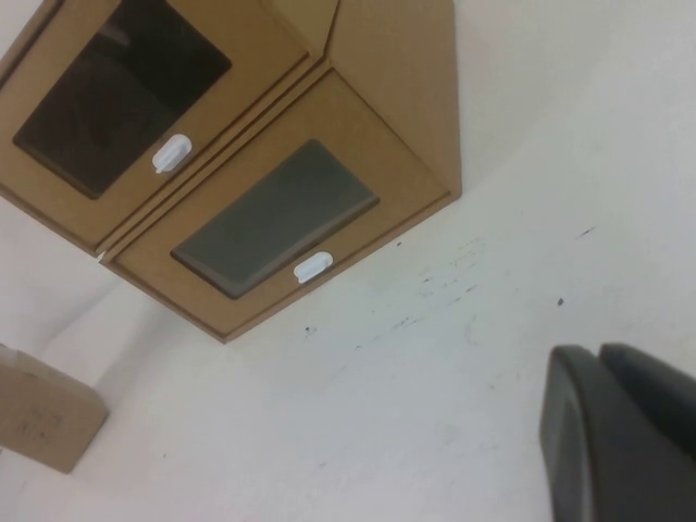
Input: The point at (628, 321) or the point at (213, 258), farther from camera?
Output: The point at (213, 258).
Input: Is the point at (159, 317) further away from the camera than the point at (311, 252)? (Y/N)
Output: Y.
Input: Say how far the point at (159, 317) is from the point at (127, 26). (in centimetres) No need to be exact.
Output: 52 cm.
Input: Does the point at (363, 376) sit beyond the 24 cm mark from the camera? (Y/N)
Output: Y.
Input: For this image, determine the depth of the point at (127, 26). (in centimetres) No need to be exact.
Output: 42 cm.
